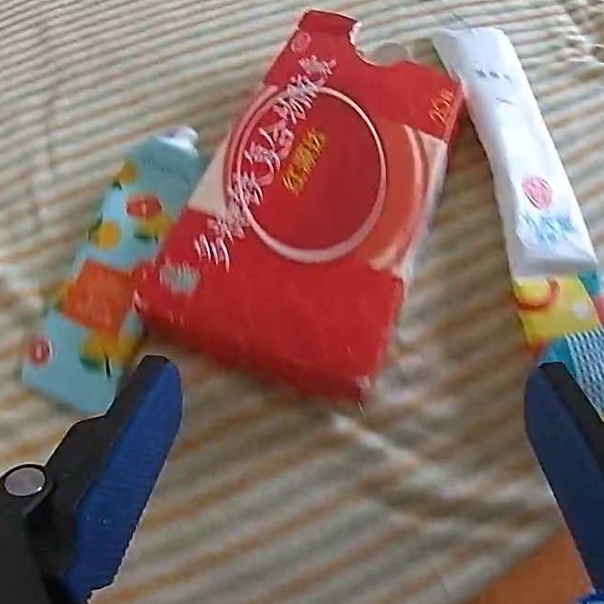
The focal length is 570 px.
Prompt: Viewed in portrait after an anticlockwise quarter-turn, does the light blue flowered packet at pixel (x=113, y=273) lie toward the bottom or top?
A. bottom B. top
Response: A.

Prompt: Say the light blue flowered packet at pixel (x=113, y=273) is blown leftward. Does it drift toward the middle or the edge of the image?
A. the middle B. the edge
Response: B.

